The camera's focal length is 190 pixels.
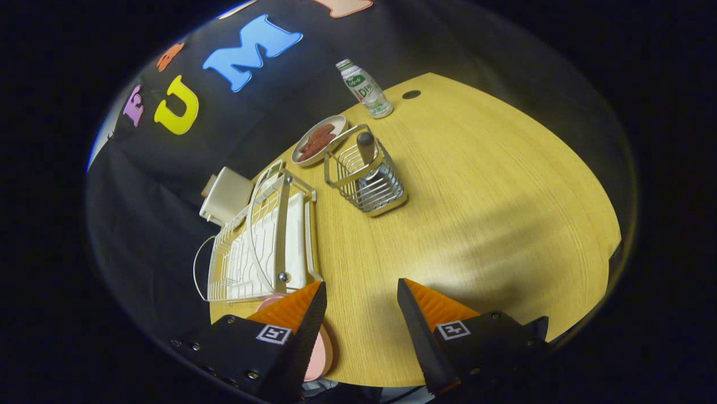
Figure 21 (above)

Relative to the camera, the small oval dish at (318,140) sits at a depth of 49.6 cm.
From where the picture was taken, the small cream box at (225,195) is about 53.3 cm away.
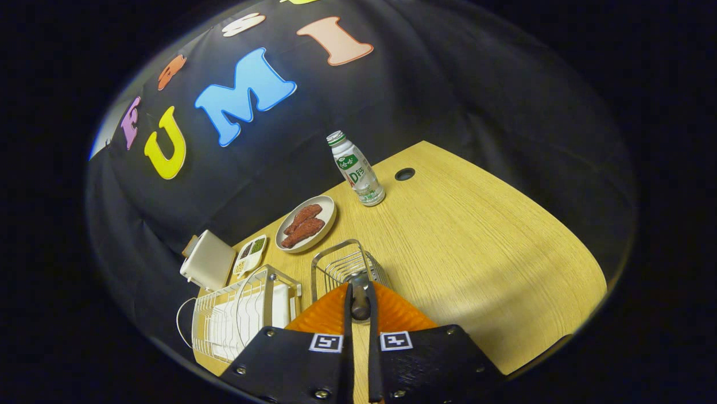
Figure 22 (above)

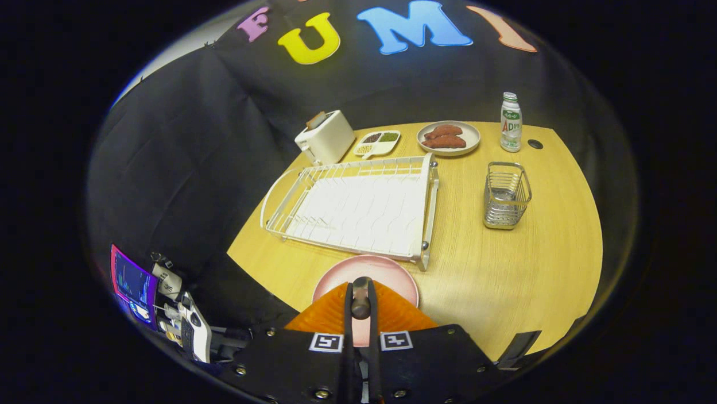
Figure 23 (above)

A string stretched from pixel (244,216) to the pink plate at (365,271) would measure 93.6 cm.
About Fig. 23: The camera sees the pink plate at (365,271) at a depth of 33.0 cm.
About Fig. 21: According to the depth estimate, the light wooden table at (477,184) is 19.3 cm from the camera.
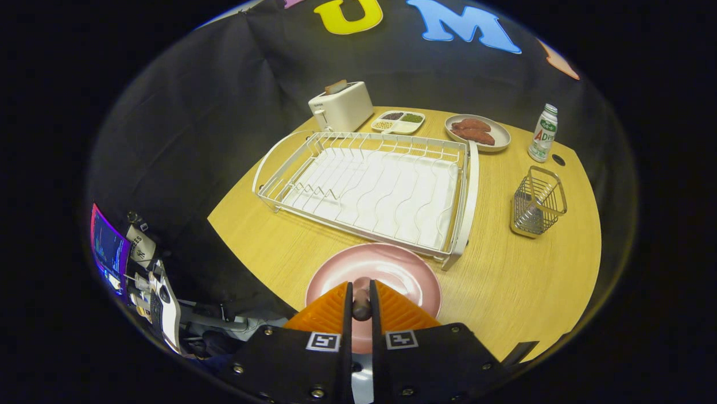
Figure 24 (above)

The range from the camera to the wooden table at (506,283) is 18.8 cm.
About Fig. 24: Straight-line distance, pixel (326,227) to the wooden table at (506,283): 32.9 cm.
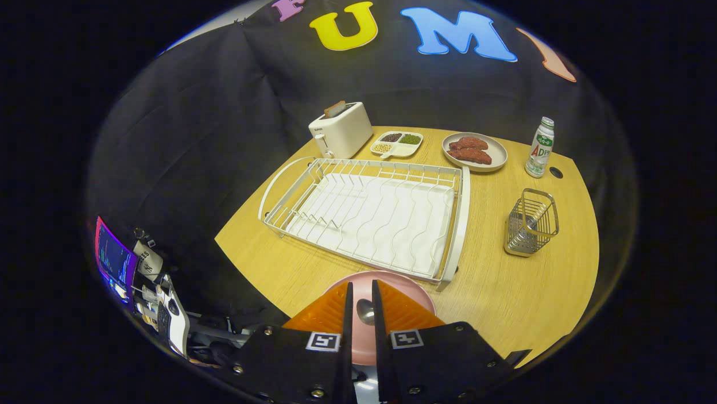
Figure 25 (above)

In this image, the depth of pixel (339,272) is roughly 32.6 cm.
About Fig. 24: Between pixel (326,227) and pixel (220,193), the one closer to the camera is pixel (326,227).
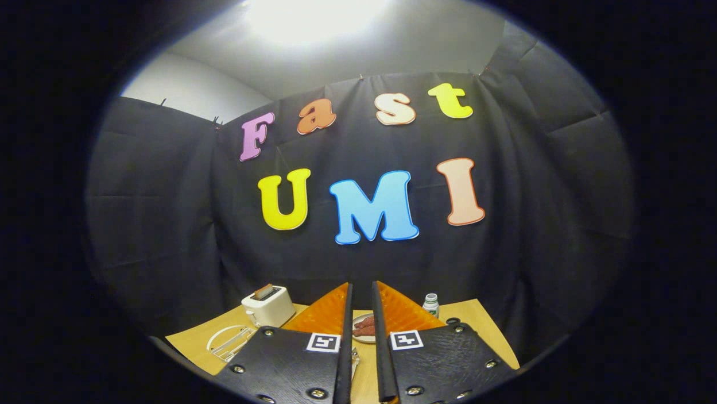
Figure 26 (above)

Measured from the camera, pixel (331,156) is 83.4 cm away.
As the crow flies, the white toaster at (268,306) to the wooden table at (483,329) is 74.3 cm.
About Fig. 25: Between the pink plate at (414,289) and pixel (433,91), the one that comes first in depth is the pink plate at (414,289).
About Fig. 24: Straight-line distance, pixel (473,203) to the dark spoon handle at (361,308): 15.8 cm.
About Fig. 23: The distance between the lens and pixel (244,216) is 96.6 cm.
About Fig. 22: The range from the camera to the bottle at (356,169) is 36.0 cm.
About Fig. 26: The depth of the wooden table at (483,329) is 35.3 cm.
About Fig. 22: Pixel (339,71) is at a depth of 44.6 cm.
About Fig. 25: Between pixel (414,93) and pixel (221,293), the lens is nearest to pixel (414,93).
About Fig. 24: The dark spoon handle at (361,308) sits 10.0 cm from the camera.
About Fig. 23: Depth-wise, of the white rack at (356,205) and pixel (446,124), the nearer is the white rack at (356,205).
